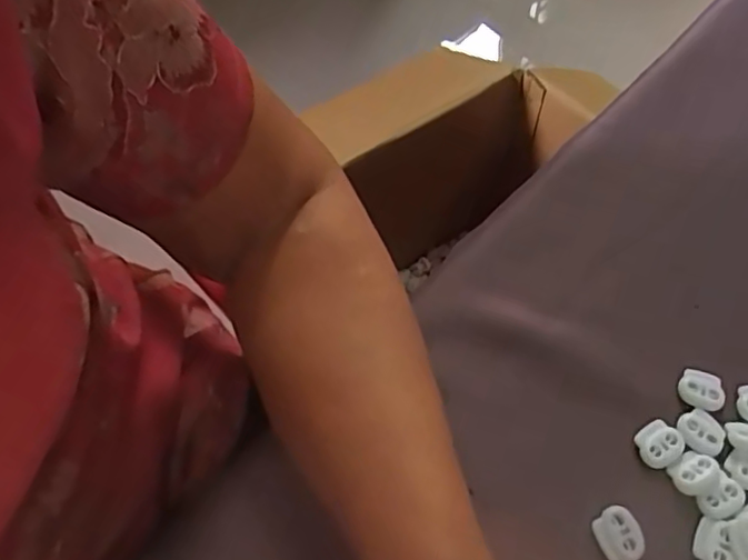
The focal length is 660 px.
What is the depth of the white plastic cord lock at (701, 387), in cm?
32.4
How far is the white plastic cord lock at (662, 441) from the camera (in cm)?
30.8
